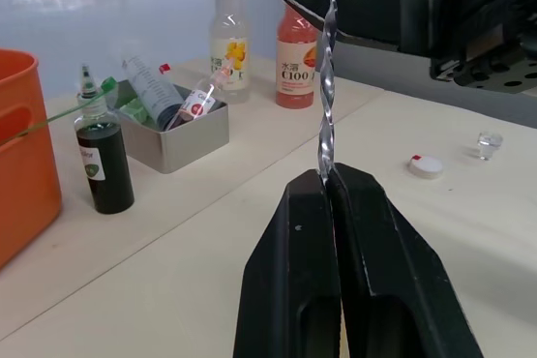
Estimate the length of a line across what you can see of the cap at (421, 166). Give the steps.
Physical size ≈ 3.9 cm
Opposite edges: (408, 165), (442, 168)
Apparent size = √((442 - 408)² + (168 - 165)²) = 34 px
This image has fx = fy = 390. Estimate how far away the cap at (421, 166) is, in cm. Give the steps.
Distance from the camera = focal length · physical size / apparent size = 390 · 3.9 / 34 = 44.7 cm
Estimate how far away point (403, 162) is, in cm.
47.8
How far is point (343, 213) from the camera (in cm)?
7.1
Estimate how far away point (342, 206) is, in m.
0.074
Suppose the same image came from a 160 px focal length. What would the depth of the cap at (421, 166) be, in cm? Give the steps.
Distance from the camera = focal length · physical size / apparent size = 160 · 3.9 / 34 = 18.4 cm
